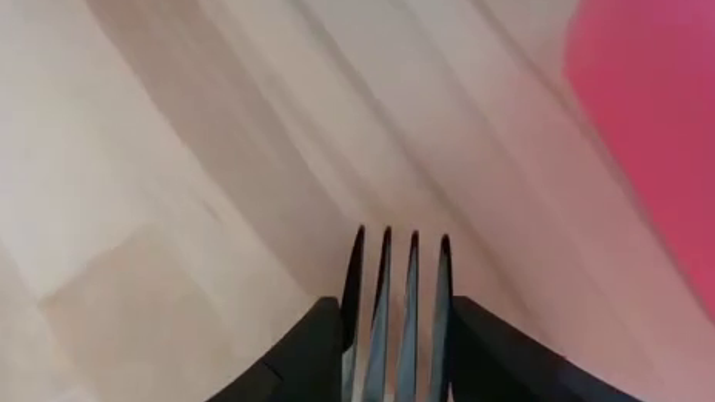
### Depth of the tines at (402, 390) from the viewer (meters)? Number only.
0.104

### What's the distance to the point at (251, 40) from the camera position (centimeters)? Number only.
14.0

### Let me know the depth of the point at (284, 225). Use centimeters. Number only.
13.7

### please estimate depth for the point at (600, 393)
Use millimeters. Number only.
63

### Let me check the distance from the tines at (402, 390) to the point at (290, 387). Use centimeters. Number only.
4.6

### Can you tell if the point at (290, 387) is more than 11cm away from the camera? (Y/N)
N.

